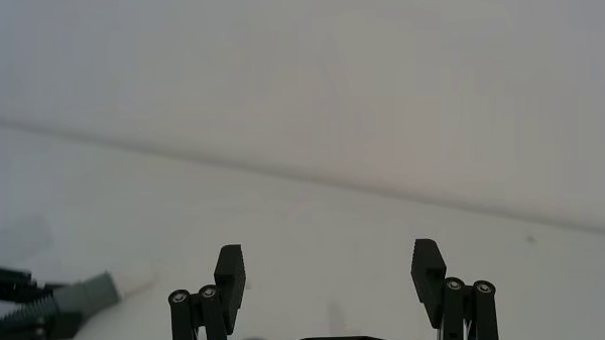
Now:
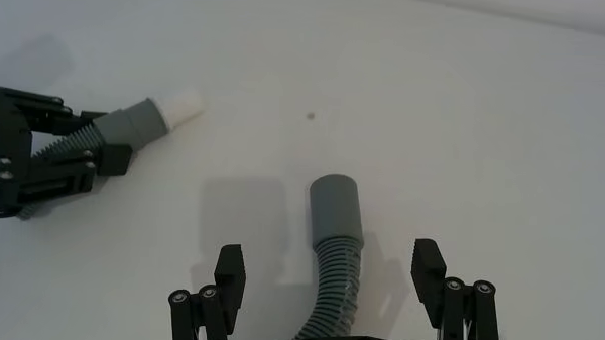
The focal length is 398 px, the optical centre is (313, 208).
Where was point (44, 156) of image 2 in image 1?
[0, 324]
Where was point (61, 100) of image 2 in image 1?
[29, 274]
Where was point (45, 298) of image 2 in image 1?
out of view
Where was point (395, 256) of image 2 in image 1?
out of view
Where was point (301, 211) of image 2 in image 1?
out of view
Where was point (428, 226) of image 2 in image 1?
out of view
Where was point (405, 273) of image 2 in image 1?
out of view
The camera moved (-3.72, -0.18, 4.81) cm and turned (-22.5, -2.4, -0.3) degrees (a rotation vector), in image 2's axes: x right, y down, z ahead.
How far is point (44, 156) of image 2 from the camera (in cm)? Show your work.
Match in image 1: (0, 324)
Lens distortion: small
Corrected for the turn = (0, 324) rotated by (22.5, 2.4, 0.3) degrees = (36, 162)
Parallax in x = 36 − 44 = -8 px, too small to triangulate
Depth by eye ≈ 19.4 cm
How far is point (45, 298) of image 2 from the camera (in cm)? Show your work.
Match in image 1: out of view, so can't triangulate
Depth by eye ≈ 19.7 cm
